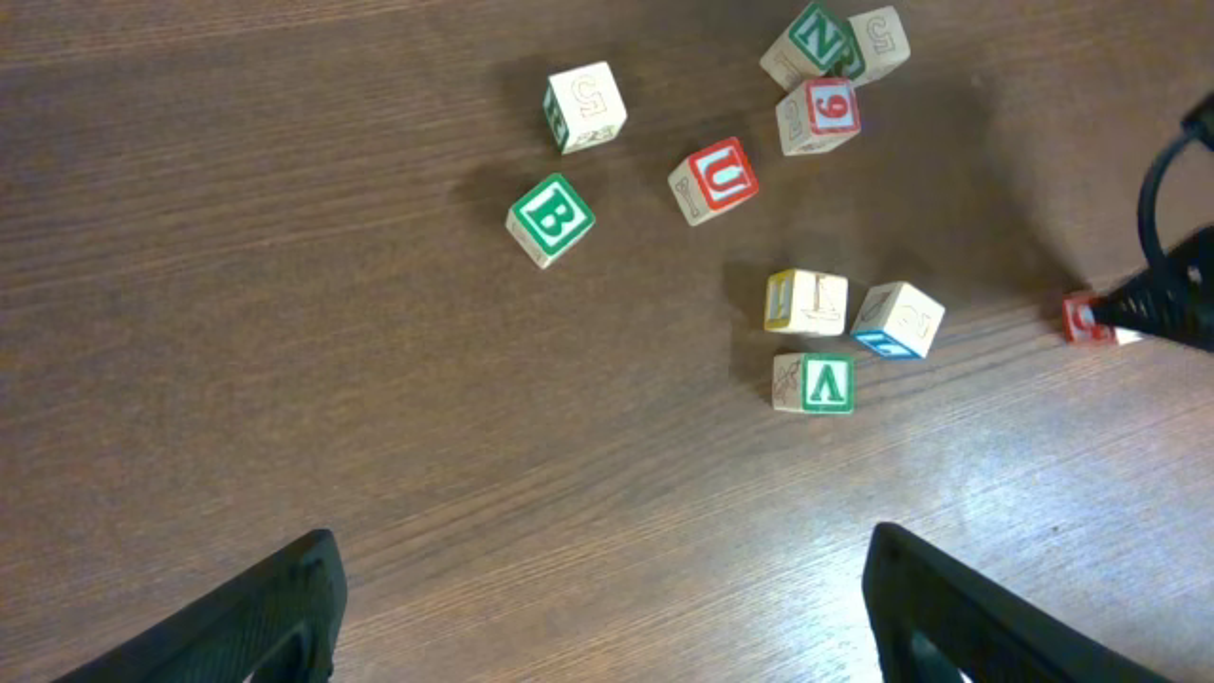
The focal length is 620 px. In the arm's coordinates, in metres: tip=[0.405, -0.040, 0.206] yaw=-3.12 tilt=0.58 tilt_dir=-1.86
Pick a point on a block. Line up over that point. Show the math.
Block: at (714, 183)
Going straight down, the gripper lands at: (520, 449)
Offset right in the picture ≈ 0.090 m
Offset up in the picture ≈ 0.132 m
Picture right, in the arm's axes = (cos(yaw), sin(yaw)) = (cos(-3.12), sin(-3.12)) = (-1.000, -0.022)
Picture up, in the arm's axes = (-sin(yaw), cos(yaw)) = (0.022, -1.000)
Move = offset right × picture right + offset up × picture up = 0.090 × (-1.000, -0.022) + 0.132 × (0.022, -1.000) = (-0.087, -0.134) m
New position = tip + move = (0.405, -0.040) + (-0.087, -0.134) = (0.318, -0.174) m
Length of the move = √((-0.087)² + (-0.134)²) = 0.160 m
Already lined up (within 0.02 m)? 0.160 ≥ 0.02, so no
